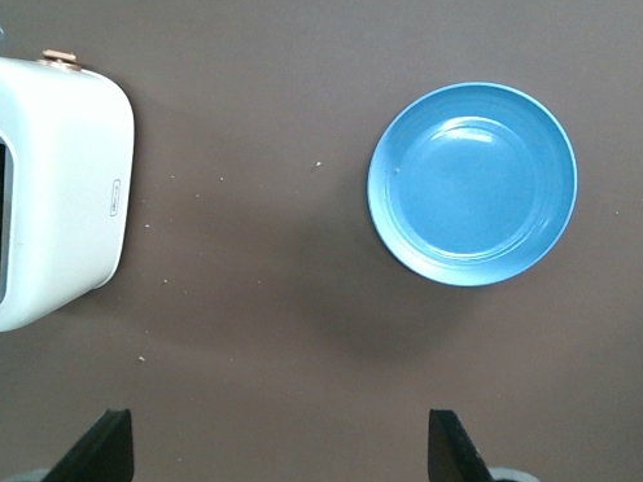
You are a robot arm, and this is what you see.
Prompt: Which edge of the white toaster @ (38, 132), right or left as the camera sees it, should a person grab to hold it at the end nearest the gripper?
Response: right

Prompt: Should someone push the white toaster @ (38, 132) leftward, as the camera sees it, to bring it within the gripper's reach?
Response: no

Prompt: If you covered the half of the photo that doesn't show the blue plate @ (472, 178), which half would stay visible, left or right?
Response: right

